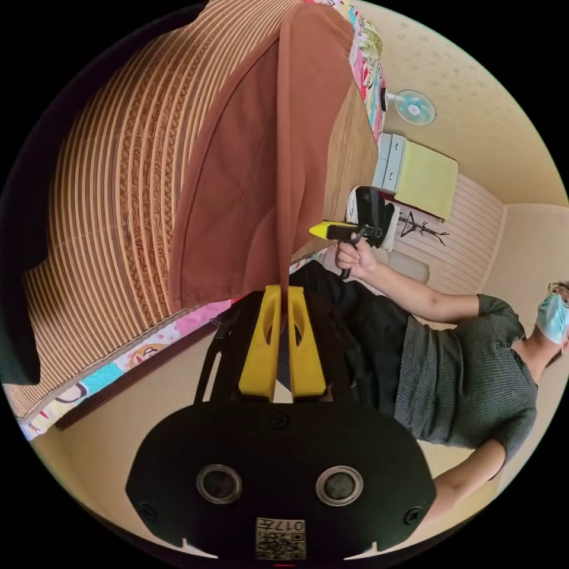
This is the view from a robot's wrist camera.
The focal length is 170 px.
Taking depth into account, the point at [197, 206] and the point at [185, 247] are 7 cm apart.
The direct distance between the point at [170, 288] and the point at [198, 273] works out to 6 cm.
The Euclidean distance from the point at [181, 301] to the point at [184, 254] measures 8 cm.
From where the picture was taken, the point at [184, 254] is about 23 cm away.
